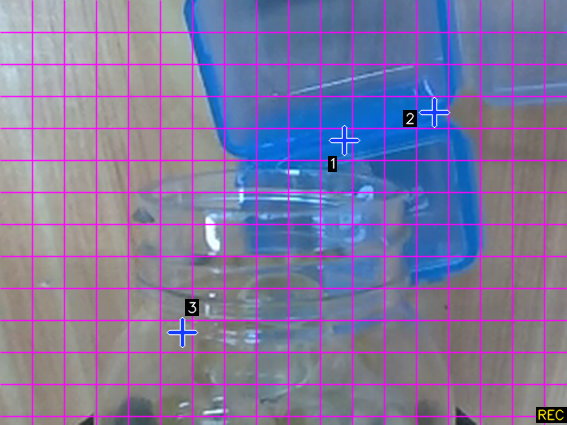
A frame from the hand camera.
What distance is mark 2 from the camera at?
Approximately 129 millimeters.

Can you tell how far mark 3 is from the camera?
Approximately 94 millimeters.

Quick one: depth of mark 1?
Approximately 127 millimeters.

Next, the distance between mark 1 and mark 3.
Approximately 48 millimeters.

